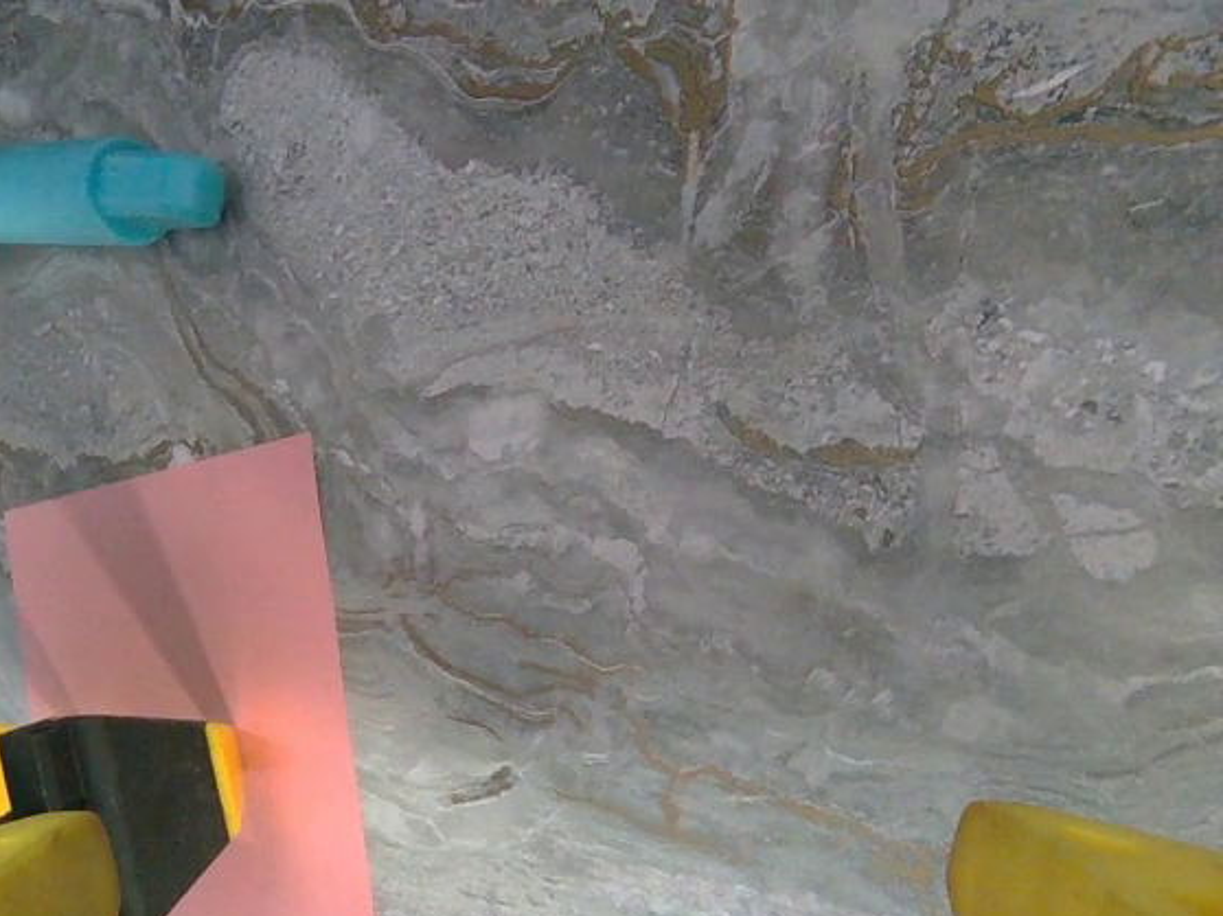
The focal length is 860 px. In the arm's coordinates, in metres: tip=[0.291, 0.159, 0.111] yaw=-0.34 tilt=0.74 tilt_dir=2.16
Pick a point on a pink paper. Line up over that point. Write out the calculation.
Pink paper: pixel (174, 590)
Where the gripper would land: (813, 688)
Offset right in the picture ≈ -0.218 m
Offset up in the picture ≈ 0.010 m
Picture right, in the arm's axes = (cos(yaw), sin(yaw)) = (cos(-0.34), sin(-0.34)) = (0.943, -0.333)
Picture up, in the arm's axes = (-sin(yaw), cos(yaw)) = (0.333, 0.943)
Move = offset right × picture right + offset up × picture up = -0.218 × (0.943, -0.333) + 0.010 × (0.333, 0.943) = (-0.202, 0.082) m
Goal = tip + move = (0.291, 0.159) + (-0.202, 0.082) = (0.089, 0.241) m
Distance to move = √((-0.202)² + 0.082²) = 0.218 m
Lined up already (within 0.02 m)? 0.218 ≥ 0.02, so no
